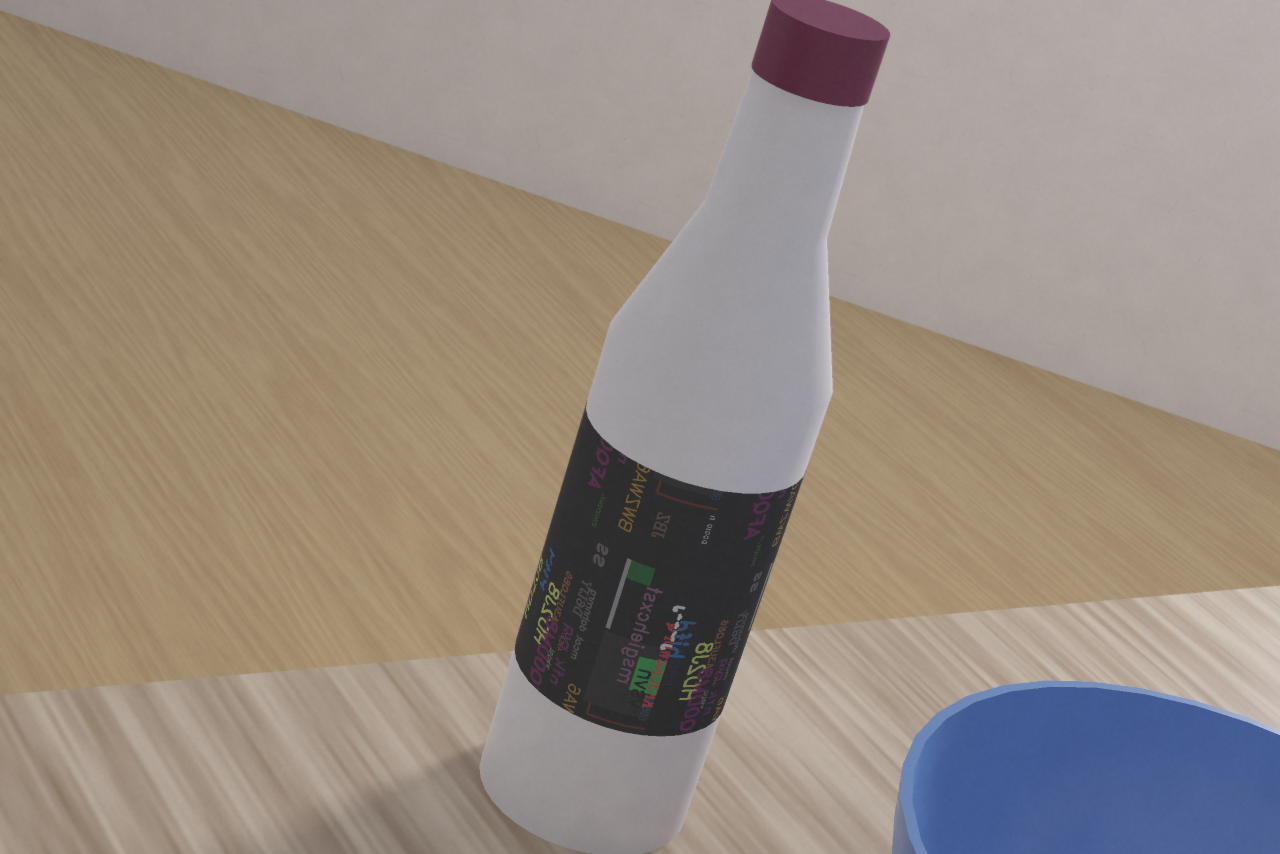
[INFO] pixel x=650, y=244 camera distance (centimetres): 373.4
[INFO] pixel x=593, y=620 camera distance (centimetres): 60.0
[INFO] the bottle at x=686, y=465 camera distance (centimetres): 57.7
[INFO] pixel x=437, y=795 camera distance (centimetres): 63.2
